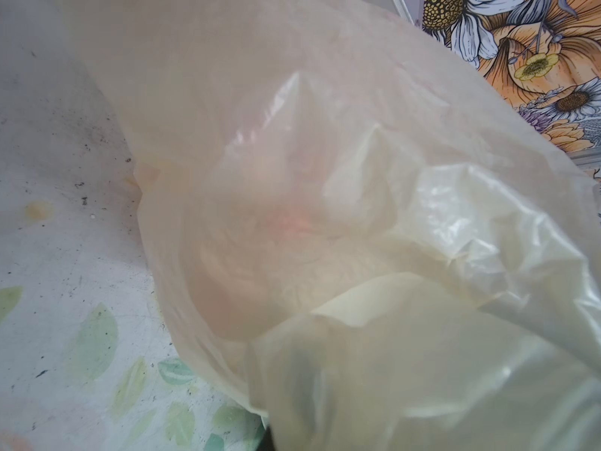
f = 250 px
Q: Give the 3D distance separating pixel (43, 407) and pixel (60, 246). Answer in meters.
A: 0.095 m
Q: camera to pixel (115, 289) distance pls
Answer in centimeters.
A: 19.5 cm
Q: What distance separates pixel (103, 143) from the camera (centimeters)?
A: 19.5 cm
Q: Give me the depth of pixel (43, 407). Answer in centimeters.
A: 16.6 cm
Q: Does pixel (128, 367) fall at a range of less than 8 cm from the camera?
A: No
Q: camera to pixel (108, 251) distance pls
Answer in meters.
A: 0.193 m
